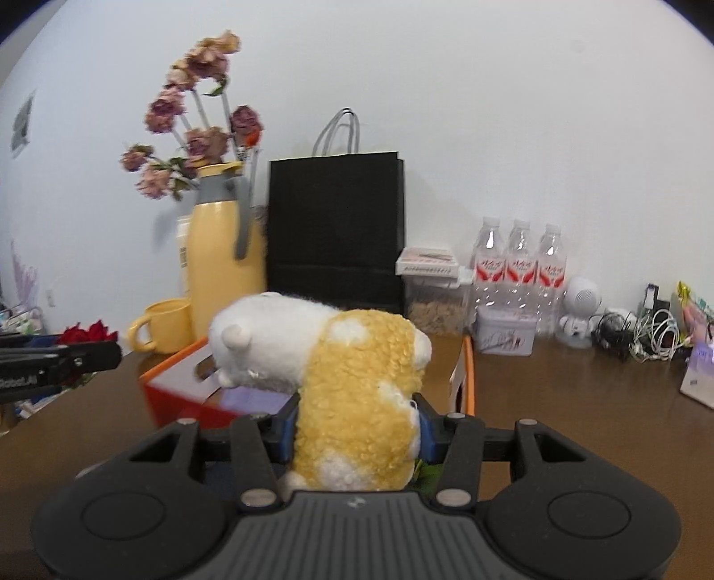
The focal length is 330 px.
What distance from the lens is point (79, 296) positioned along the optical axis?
3.307 ft

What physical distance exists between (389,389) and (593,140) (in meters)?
0.71

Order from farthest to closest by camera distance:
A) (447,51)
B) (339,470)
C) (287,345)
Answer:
(447,51) > (287,345) > (339,470)

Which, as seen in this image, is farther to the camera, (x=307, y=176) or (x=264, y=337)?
(x=307, y=176)

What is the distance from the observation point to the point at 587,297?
52.2 centimetres

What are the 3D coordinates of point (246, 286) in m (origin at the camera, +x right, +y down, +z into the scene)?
(-0.177, -0.057, 0.509)

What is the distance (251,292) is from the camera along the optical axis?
520 mm

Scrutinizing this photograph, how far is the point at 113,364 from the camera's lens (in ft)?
0.46

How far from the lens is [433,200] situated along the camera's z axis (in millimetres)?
610

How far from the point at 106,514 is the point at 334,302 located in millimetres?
570

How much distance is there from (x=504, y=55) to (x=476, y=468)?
29.42 inches

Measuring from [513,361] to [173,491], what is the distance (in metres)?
0.54

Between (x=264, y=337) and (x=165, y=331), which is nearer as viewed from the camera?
(x=264, y=337)

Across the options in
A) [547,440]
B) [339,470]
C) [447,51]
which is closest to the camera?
[547,440]

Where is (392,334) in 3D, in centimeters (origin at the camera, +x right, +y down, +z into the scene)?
(1.4, 0.5, 13.4)

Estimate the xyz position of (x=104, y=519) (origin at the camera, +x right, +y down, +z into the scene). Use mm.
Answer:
(-46, 36, 39)

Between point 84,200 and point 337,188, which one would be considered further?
point 84,200

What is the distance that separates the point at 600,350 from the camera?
530 mm

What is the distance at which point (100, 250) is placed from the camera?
0.89 metres

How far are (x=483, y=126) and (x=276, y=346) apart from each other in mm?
620

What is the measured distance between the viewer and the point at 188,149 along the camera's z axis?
0.47m

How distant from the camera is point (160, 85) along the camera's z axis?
25.63 inches

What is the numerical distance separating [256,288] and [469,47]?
641 mm
